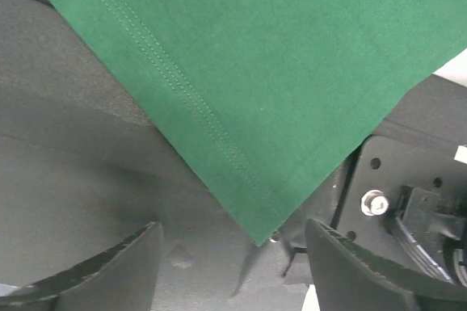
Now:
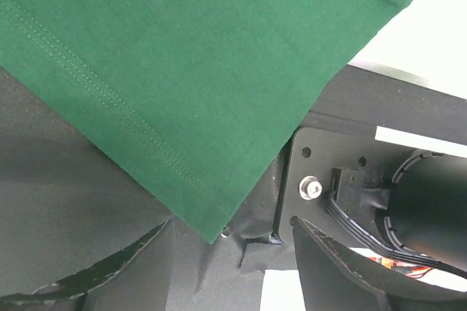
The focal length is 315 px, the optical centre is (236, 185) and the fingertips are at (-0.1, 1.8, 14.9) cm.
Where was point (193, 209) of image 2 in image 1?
[245, 206]
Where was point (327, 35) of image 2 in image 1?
[417, 37]
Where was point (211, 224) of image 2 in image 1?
[261, 226]
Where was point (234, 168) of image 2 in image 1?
[294, 169]
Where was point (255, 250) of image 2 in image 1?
[303, 261]
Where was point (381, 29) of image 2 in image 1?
out of view
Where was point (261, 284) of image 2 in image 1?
[303, 299]
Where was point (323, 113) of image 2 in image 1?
[399, 123]
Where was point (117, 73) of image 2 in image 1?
[188, 55]
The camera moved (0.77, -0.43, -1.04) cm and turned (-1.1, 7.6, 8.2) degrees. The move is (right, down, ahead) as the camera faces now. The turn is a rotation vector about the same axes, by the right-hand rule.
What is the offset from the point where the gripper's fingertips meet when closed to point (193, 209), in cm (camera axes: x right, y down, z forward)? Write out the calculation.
In image 1: (245, 206)
Lens distortion: small
With the camera's turn undone = (245, 206) rotated by (1.1, -7.6, -8.2) degrees = (206, 202)
Shift in x = 206 - 193 = 13 px
Pixels from centre = 206 - 236 = -30 px
Depth = (focal length * move right - pixels from centre * move ahead) / shift = (315 * 0.77 - (-30) * (-1.04)) / 13 = (242.55 - 31.2) / 13 = 211.35 / 13 = 16.3 cm
Right of the camera = (x - centre x) * depth / focal length = (193 - 236) * 16.3 / 315 = -2.2 cm
Down from the camera = (y - centre y) * depth / focal length = (209 - 185) * 16.3 / 315 = 1.2 cm
From the fingertips = (right, down, depth) - fingertips = (-2.2, 1.2, 16.3) - (-0.1, 1.8, 14.9) = (-2.1, -0.6, 1.4) cm
Is that point where the fingertips would close? maybe
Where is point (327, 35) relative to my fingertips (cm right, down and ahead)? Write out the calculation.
In image 1: (417, 37)
Lens distortion: small, but the shift is too small to rely on once the turn is undone
Depth by eye ~ 18.2 cm
Right of the camera = (x - centre x) * depth / focal length = (327 - 236) * 18.2 / 315 = 5.3 cm
Down from the camera = (y - centre y) * depth / focal length = (35 - 185) * 18.2 / 315 = -8.7 cm
From the fingertips = (right, down, depth) - fingertips = (5.3, -8.7, 18.2) - (-0.1, 1.8, 14.9) = (5.4, -10.5, 3.3) cm
Is that point where the fingertips would close? no
